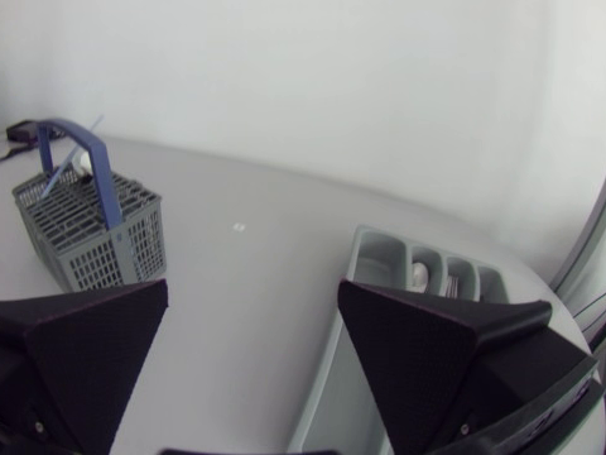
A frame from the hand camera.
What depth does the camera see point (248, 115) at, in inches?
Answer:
Around 26.0 inches.
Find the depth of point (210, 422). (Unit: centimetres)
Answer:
Its depth is about 22.2 centimetres.
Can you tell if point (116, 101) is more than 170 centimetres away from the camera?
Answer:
no
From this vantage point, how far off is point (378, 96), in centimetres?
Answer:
Its depth is about 58.4 centimetres.
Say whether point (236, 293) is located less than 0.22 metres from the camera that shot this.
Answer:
no
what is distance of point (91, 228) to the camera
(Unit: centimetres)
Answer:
It's about 23.8 centimetres away.
